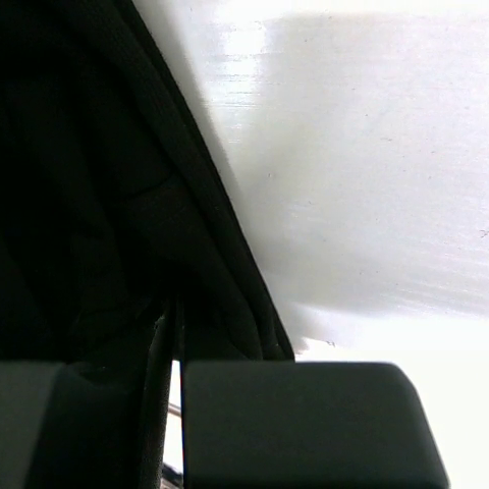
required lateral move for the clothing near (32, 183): left
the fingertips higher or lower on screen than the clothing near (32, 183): lower
